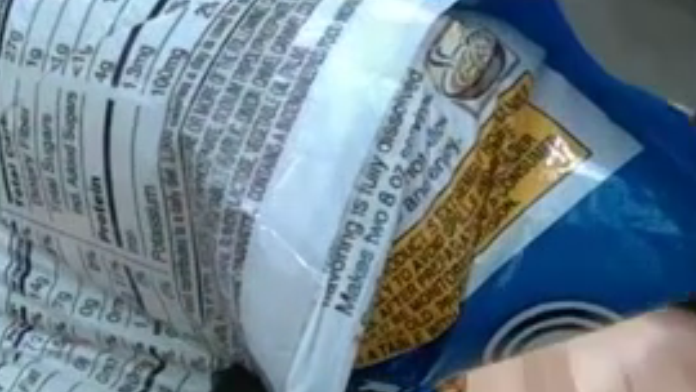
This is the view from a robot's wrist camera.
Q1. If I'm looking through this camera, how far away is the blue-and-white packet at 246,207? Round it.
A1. approximately 10 centimeters

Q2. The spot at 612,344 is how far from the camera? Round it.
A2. approximately 63 centimeters

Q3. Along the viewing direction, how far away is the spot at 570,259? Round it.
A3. approximately 11 centimeters

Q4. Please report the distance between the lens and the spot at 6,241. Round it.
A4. approximately 12 centimeters

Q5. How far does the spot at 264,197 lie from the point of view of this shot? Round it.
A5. approximately 9 centimeters

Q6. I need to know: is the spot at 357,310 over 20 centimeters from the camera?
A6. no

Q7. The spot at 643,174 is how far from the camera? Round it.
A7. approximately 11 centimeters

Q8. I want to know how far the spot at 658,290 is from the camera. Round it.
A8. approximately 11 centimeters

